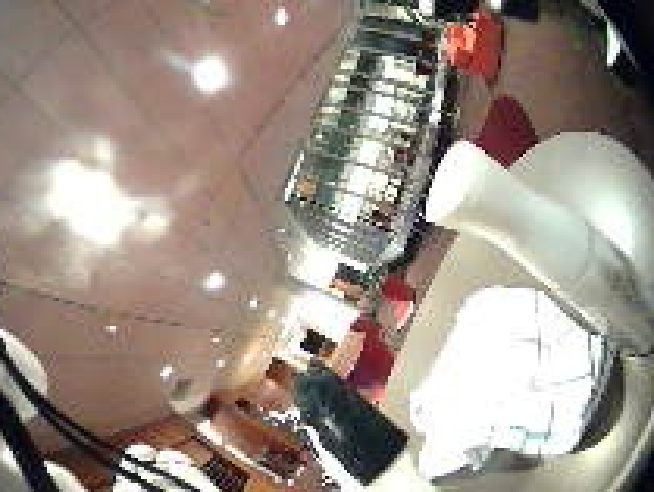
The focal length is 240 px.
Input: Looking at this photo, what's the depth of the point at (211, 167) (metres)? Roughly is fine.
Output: The camera is 2.7 m from the point at (211, 167).
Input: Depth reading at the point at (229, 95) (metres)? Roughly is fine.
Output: It's roughly 2.5 m from the lens.
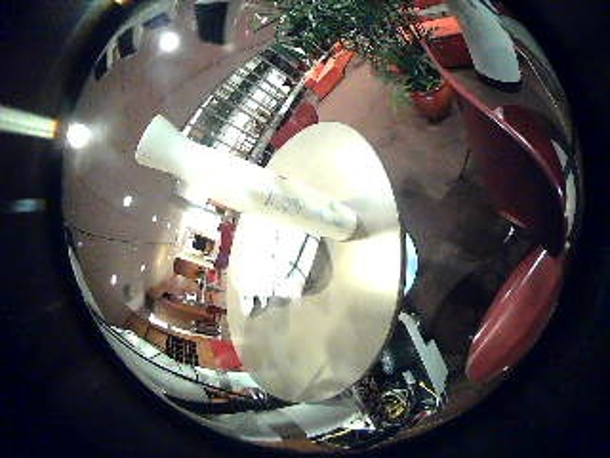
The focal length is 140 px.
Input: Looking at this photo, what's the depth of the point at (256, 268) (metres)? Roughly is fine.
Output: The camera is 0.3 m from the point at (256, 268).
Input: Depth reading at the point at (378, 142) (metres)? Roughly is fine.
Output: It's roughly 1.3 m from the lens.
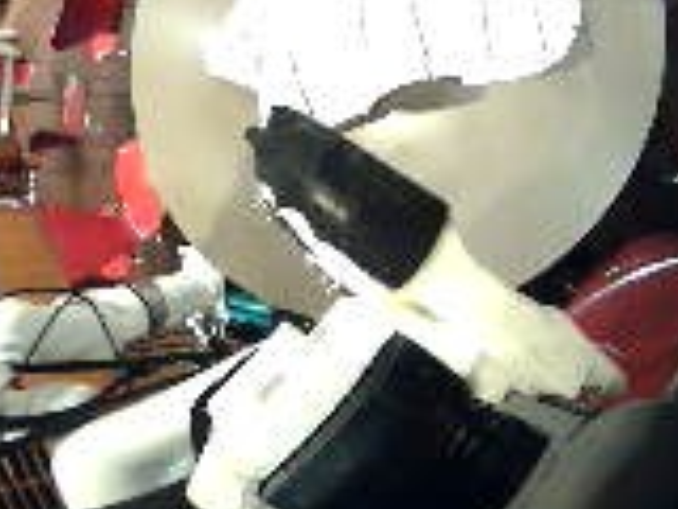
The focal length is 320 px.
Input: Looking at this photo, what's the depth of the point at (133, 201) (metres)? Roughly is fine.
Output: The camera is 1.2 m from the point at (133, 201).
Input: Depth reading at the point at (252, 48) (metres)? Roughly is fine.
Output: It's roughly 0.4 m from the lens.
